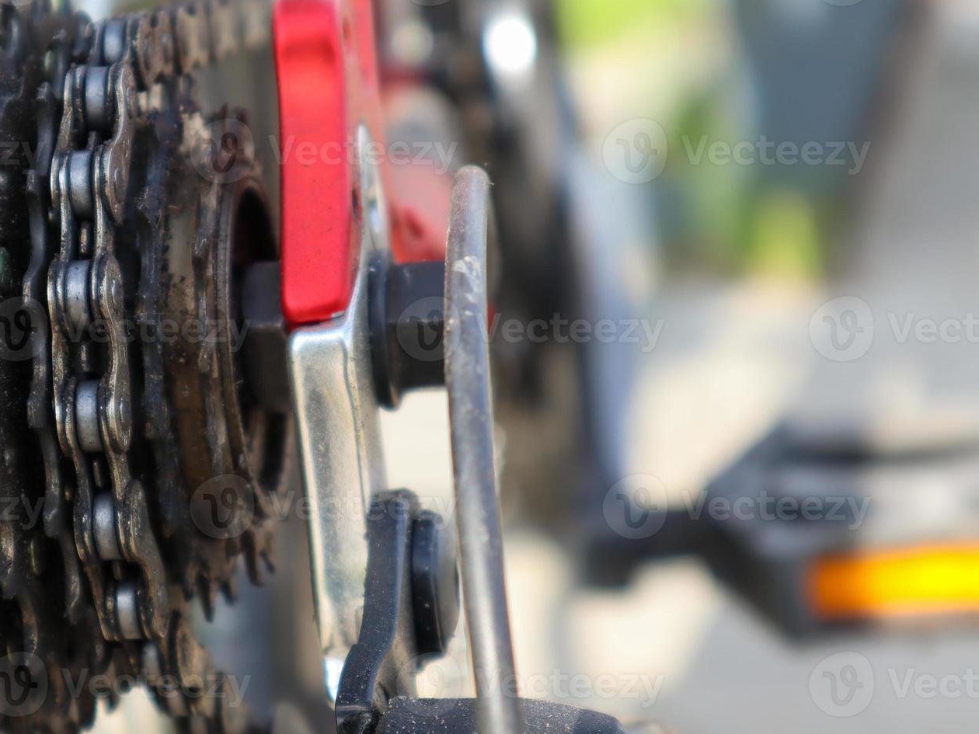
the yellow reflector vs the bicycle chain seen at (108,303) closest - The bicycle chain.
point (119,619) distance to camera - 17.4 centimeters.
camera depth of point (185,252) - 17.9 centimeters.
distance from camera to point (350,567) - 18.5 centimeters.
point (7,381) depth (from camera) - 16.6 centimeters.
